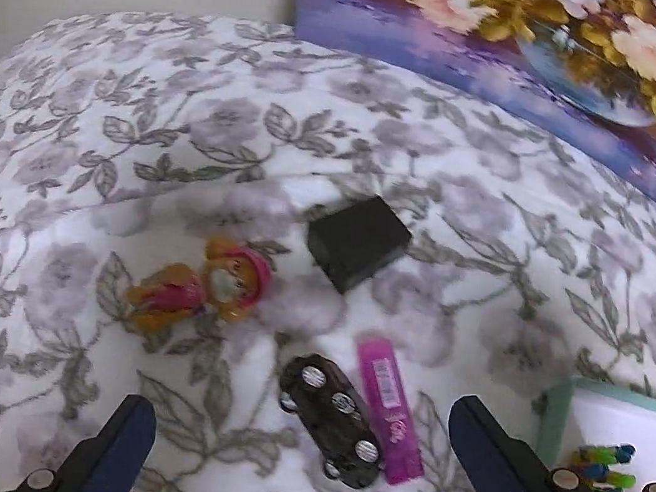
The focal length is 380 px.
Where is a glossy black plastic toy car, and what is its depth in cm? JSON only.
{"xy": [333, 436], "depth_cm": 17.0}
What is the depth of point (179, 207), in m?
0.244
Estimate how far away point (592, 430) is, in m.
0.187
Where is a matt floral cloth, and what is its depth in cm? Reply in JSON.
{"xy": [65, 165], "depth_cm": 27.8}
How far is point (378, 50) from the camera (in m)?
0.334
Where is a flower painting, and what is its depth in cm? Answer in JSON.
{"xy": [551, 28], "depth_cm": 22.8}
